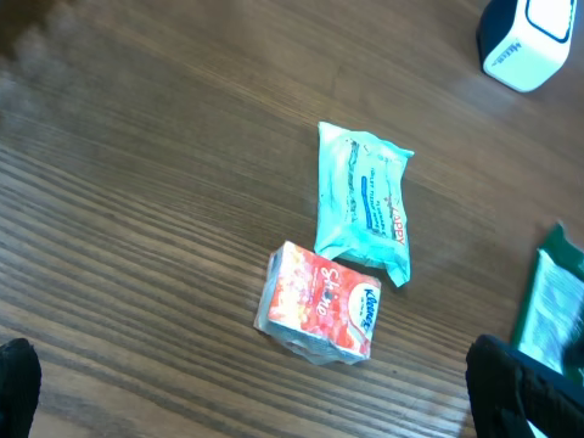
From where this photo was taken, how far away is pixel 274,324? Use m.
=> 0.23 meters
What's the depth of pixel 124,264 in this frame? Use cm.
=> 23 centimeters
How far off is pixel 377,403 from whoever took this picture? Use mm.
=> 264 millimeters
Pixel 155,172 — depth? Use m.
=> 0.26 meters
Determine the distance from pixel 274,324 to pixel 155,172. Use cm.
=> 13 centimeters
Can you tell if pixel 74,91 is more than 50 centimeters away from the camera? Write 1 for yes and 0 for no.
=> 0
